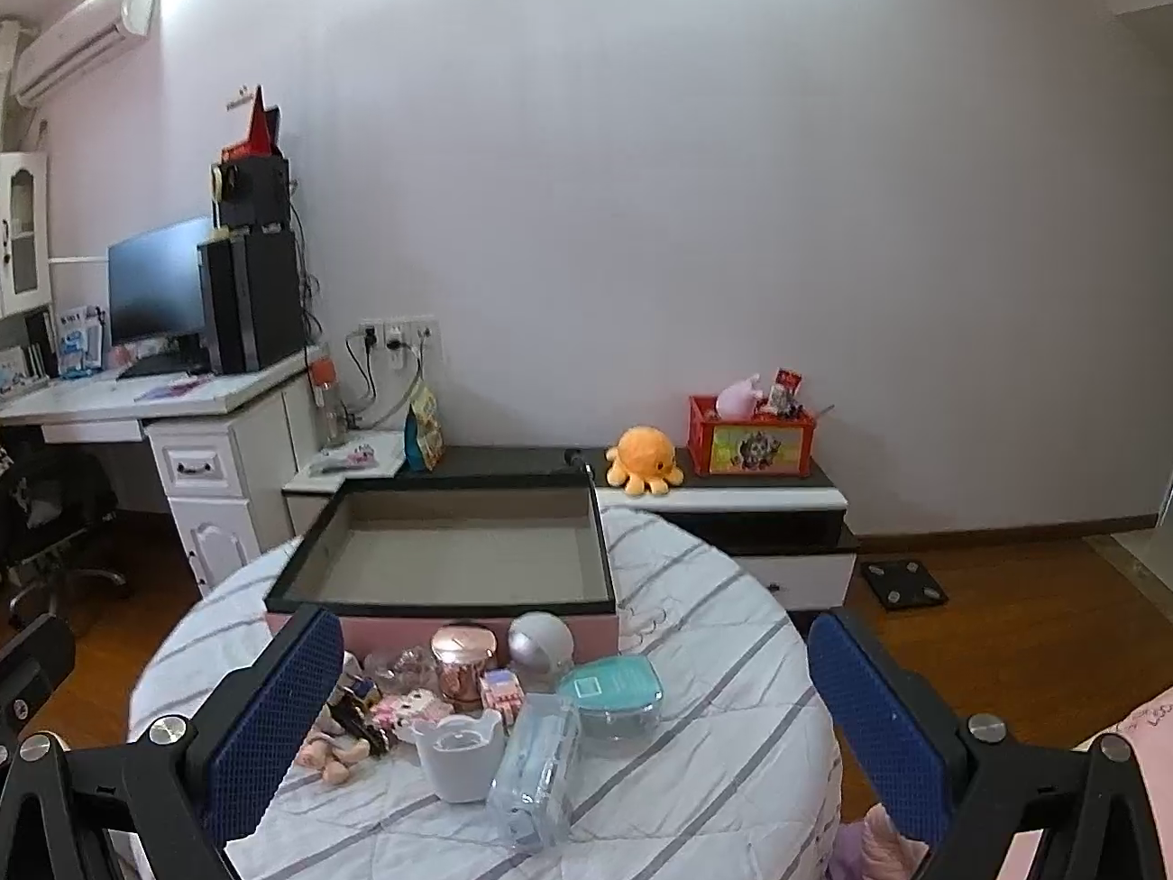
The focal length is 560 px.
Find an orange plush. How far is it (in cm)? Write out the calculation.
Position in the image: (644, 457)
Opposite edges: (639, 427), (646, 495)
Size in the image = √((646 − 639)² + (495 − 427)²) = 68 px
Physical size ≈ 16.8 cm
Distance from the camera = focal length × physical size ÷ size in the image = 560 × 16.8 ÷ 68 = 138.4 cm
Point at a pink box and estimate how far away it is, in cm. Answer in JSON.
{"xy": [448, 550], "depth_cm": 55.2}
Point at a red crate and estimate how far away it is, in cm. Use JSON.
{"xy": [750, 437], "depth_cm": 139.9}
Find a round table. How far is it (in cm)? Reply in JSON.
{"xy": [673, 811], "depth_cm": 27.6}
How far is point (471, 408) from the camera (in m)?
1.621
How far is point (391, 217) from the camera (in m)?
1.425
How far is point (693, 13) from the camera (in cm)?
118.5
